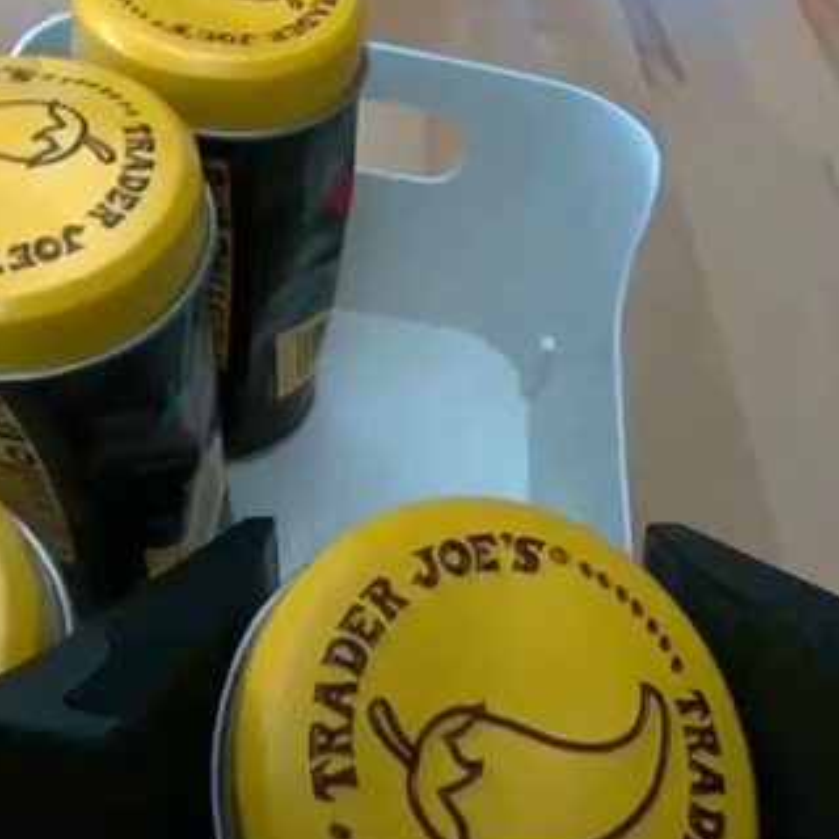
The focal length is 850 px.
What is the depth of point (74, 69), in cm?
11.8
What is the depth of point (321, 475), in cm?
21.3
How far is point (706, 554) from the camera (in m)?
0.092
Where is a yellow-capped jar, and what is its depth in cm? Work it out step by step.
Position in the image: (481, 730)
Endpoints: (232, 688), (724, 688)
Span in the image = 724 - 232 = 492 px
Real span ≈ 4.5 cm
Distance = focal length * real span / span in the image = 850 * 4.5 / 492 = 7.8 cm
